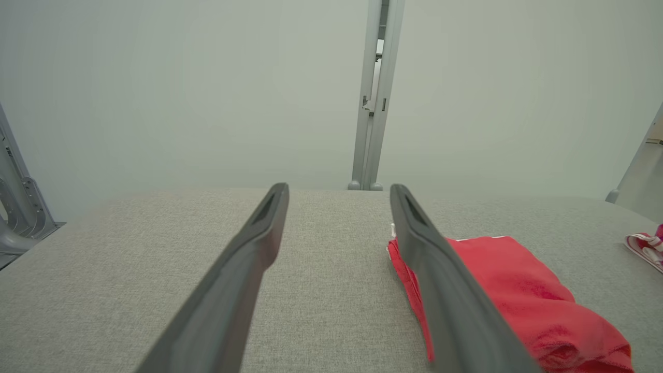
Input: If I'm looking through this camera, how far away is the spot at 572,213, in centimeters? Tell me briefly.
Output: The spot at 572,213 has a depth from the camera of 45.1 cm.
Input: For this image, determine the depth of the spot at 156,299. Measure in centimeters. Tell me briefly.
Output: Measured from the camera, the spot at 156,299 is 24.1 cm away.
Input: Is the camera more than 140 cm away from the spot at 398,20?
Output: no
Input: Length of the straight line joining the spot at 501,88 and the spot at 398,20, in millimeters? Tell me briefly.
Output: distance from the spot at 501,88 to the spot at 398,20 is roughly 356 mm
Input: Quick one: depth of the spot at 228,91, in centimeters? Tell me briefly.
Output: Relative to the camera, the spot at 228,91 sits at a depth of 67.1 cm.
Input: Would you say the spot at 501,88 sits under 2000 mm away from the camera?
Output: yes
